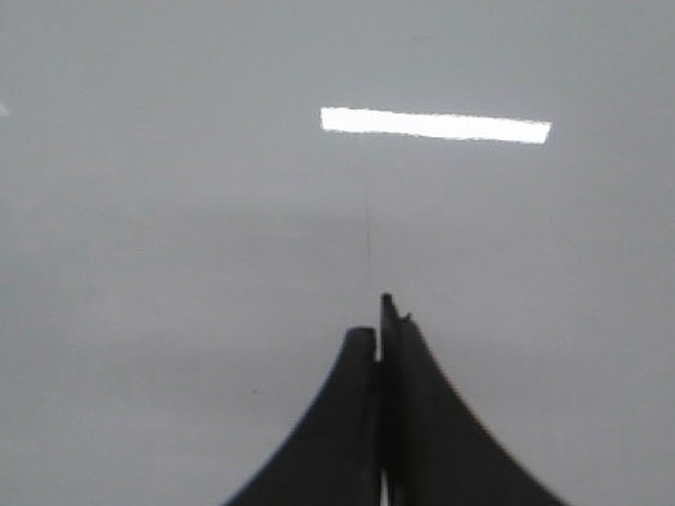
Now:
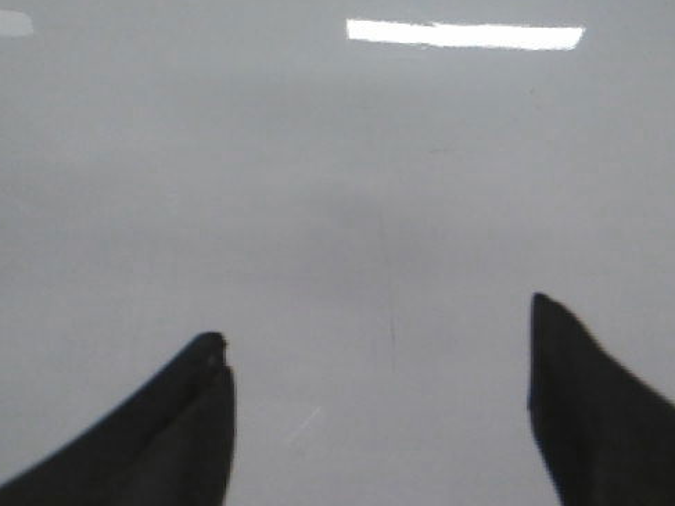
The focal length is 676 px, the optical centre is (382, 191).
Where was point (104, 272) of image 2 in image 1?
[43, 157]
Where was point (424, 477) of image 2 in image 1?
hidden
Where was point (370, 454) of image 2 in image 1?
hidden
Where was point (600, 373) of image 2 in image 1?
on the gripper
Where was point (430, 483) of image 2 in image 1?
hidden
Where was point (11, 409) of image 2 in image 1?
out of view
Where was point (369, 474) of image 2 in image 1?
hidden
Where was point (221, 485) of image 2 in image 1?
on the gripper
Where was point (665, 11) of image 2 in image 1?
out of view
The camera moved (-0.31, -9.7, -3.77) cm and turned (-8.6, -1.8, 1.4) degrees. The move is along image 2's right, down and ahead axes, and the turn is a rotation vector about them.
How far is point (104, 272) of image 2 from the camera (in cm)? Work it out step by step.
In image 1: (43, 157)
Lens distortion: small
Corrected for the turn = (43, 157) rotated by (8.6, 1.8, -1.4) degrees = (61, 63)
Disparity in y = 63 - 272 = -209 px
Pixels from centre = 63 - 191 = -128 px
Depth = (focal length * move down - pixels from centre * move ahead) / disparity = (676 * (-9.7) - (-128) * (-3.77)) / (-209) = (-6557.2 - 482.56) / (-209) = -7039.76 / (-209) = 33.7 cm
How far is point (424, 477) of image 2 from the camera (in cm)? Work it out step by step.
In image 1: hidden, so can't triangulate
Depth by eye: about 33.6 cm
